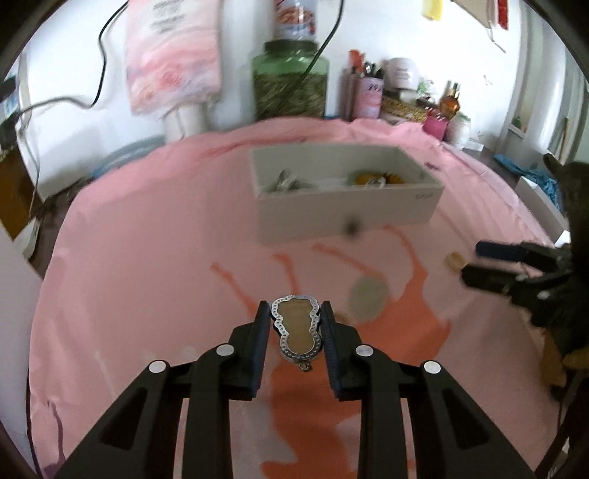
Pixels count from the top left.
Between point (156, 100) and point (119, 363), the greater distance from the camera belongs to point (156, 100).
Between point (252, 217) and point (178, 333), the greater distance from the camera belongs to point (252, 217).
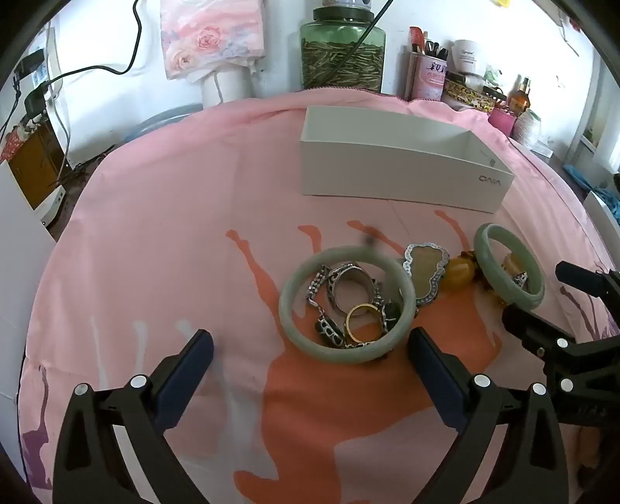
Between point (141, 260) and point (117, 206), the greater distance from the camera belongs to point (117, 206).
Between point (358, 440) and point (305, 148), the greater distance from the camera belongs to point (305, 148).
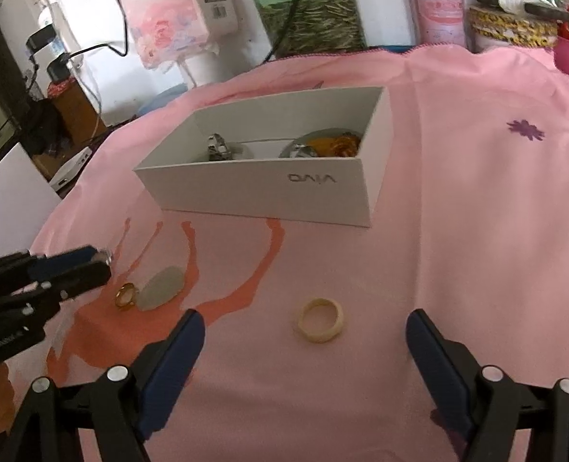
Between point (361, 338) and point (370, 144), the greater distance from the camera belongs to point (370, 144).
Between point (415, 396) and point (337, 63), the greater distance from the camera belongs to point (337, 63).
